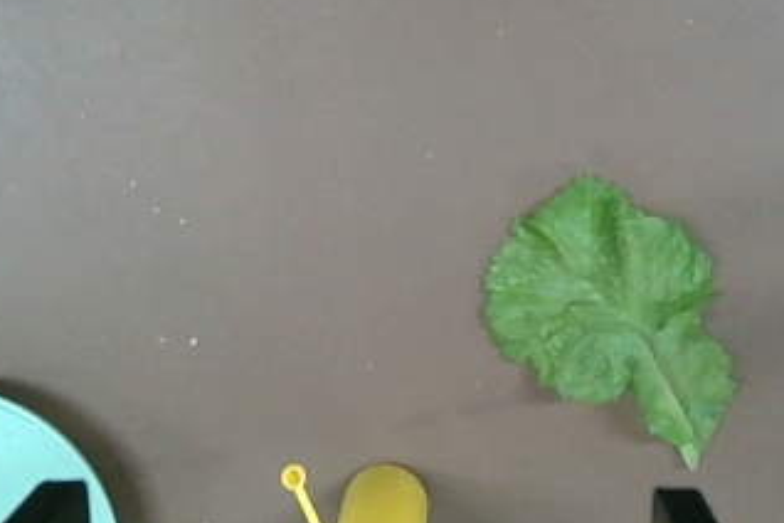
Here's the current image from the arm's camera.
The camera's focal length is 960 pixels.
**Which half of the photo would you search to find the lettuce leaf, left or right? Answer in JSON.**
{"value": "right"}

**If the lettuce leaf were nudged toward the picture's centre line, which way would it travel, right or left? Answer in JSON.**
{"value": "left"}

